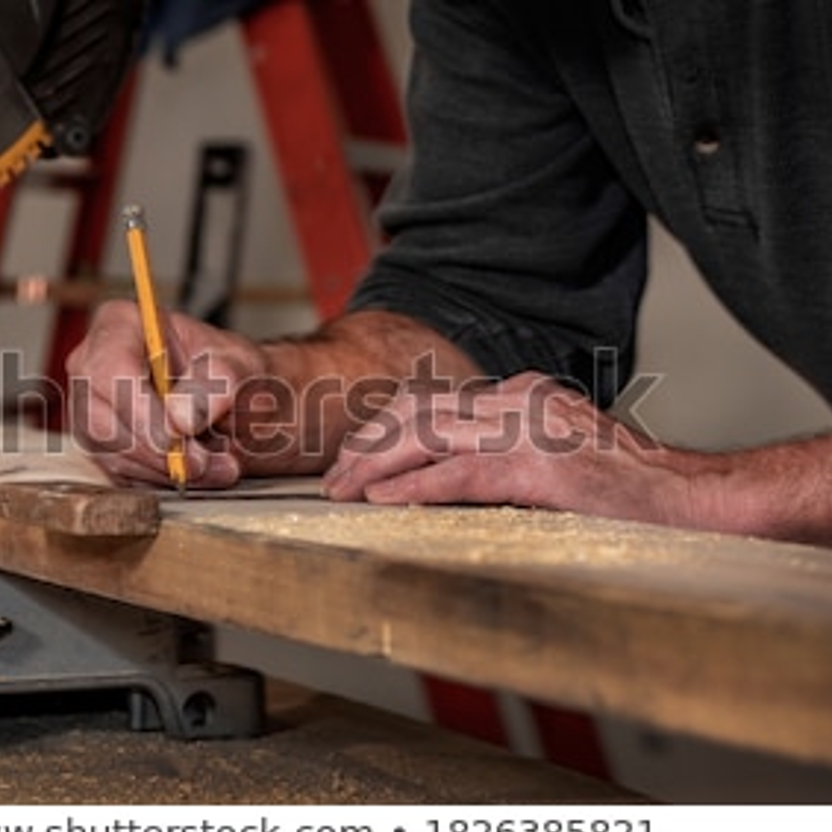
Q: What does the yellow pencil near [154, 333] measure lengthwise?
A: 0.16 metres
